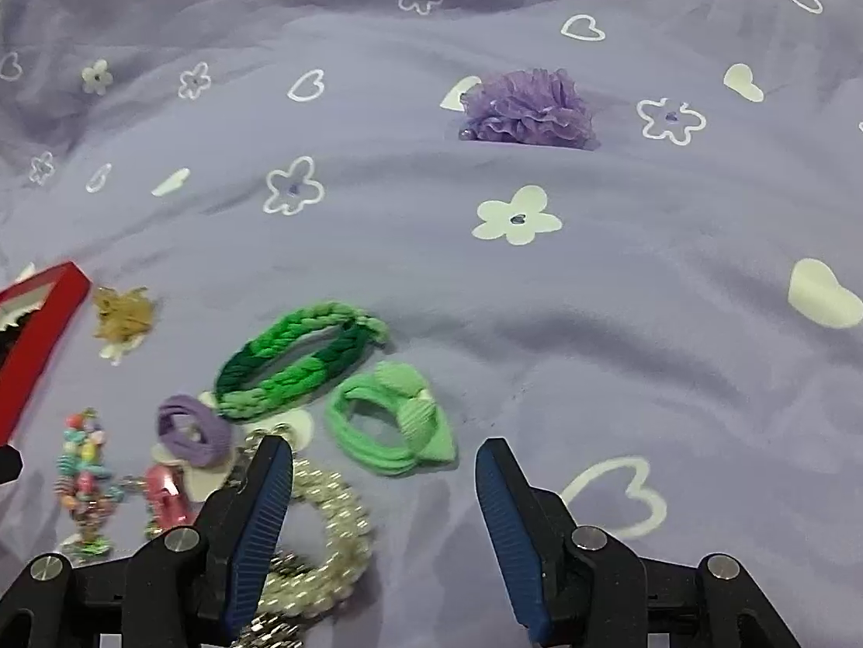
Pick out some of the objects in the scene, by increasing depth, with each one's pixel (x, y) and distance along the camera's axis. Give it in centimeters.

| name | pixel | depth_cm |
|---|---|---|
| white pearl bracelet | [310, 594] | 13.6 |
| green braided headband | [397, 388] | 17.1 |
| pink hair clip | [170, 506] | 17.9 |
| purple hair tie | [206, 441] | 18.9 |
| colorful beaded bracelet | [85, 486] | 20.3 |
| green braided headband | [234, 400] | 20.4 |
| purple ruffled scrunchie | [535, 106] | 23.1 |

